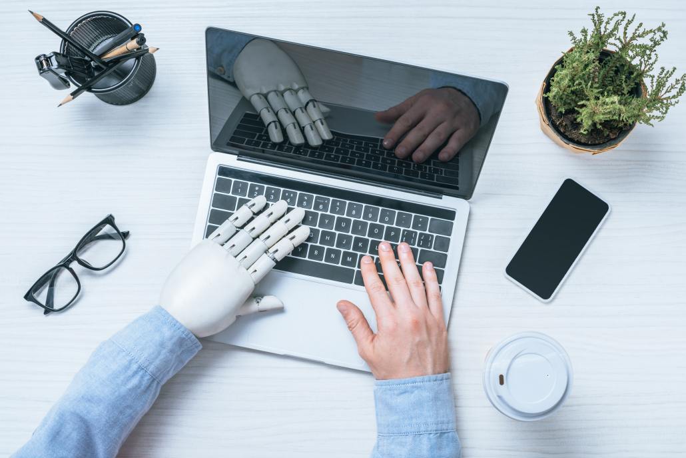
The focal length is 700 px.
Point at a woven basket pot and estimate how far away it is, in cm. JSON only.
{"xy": [561, 136], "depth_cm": 78.2}
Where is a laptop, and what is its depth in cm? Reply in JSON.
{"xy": [338, 189], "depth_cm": 78.9}
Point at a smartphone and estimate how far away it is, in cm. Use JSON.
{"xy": [557, 241], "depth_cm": 79.5}
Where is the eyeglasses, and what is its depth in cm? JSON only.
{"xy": [86, 256], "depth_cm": 79.6}
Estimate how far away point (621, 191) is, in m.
0.809
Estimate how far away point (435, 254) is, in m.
0.787
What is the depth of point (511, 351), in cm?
74.0
